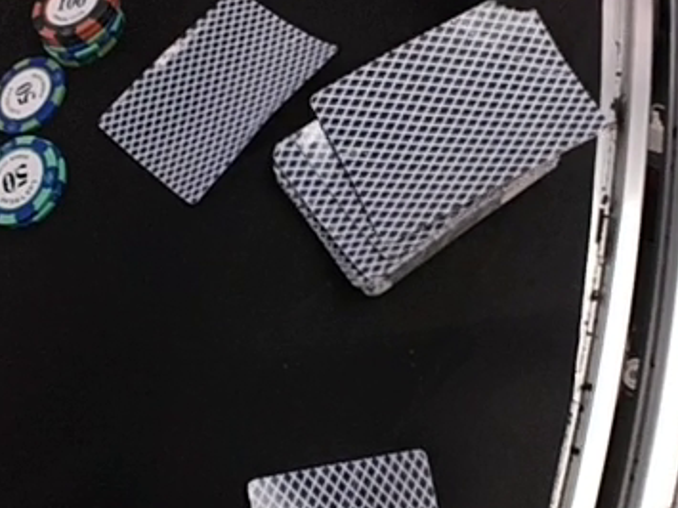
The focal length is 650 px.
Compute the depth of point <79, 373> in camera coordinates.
around 8.9 inches
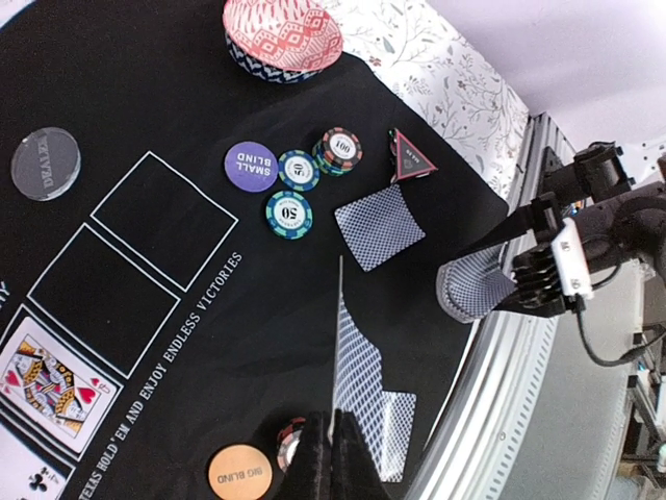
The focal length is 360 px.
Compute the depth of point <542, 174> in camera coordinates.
around 20.1 inches
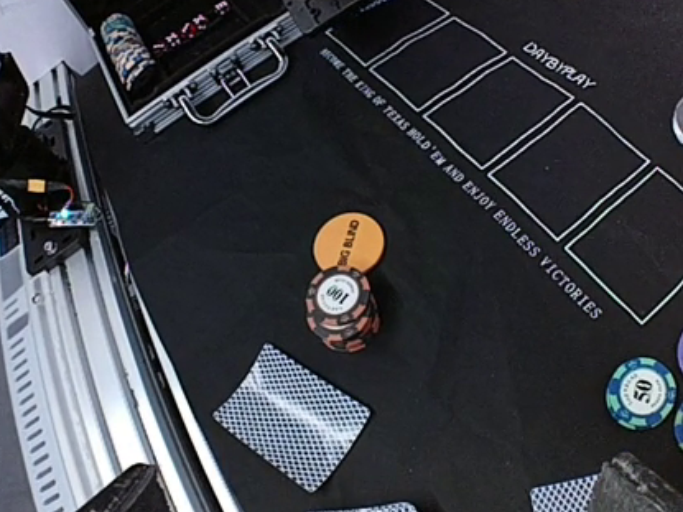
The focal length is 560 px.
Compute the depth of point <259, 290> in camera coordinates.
around 15.1 inches
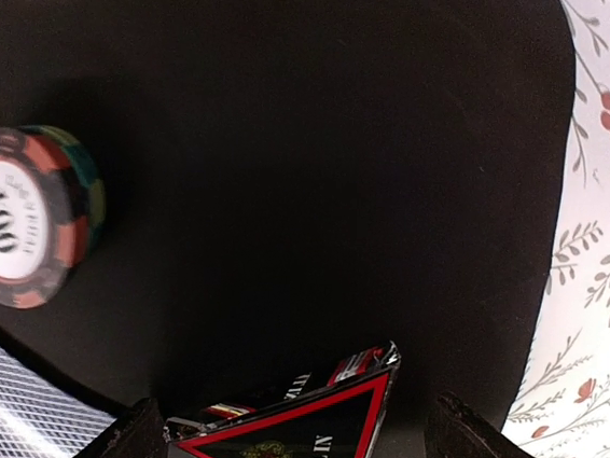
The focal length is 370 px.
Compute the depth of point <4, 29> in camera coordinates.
around 2.6 inches
